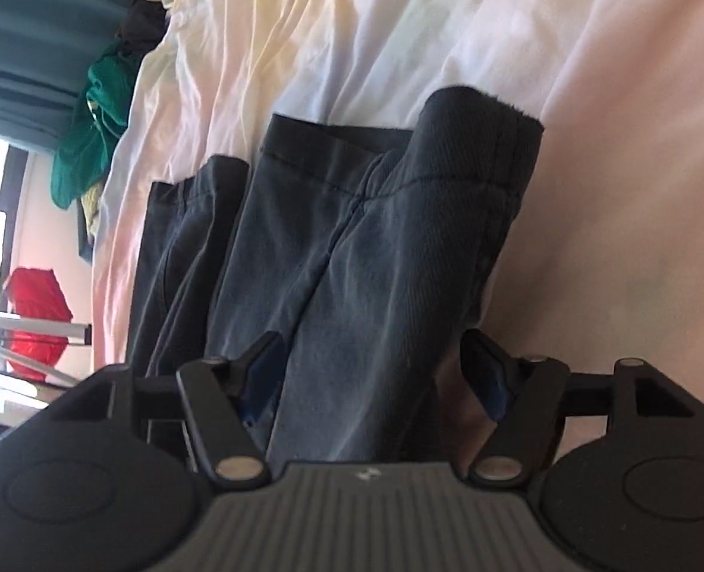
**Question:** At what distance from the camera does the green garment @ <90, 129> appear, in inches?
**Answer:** Roughly 51 inches.

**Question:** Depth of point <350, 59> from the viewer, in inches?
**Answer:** Roughly 10 inches.

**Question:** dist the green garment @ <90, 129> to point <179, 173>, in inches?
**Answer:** Roughly 46 inches.

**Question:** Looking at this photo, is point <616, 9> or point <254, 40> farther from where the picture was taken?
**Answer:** Point <254, 40>.

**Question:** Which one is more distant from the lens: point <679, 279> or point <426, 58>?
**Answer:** Point <426, 58>.

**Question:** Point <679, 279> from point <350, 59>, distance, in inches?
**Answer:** Roughly 9 inches.

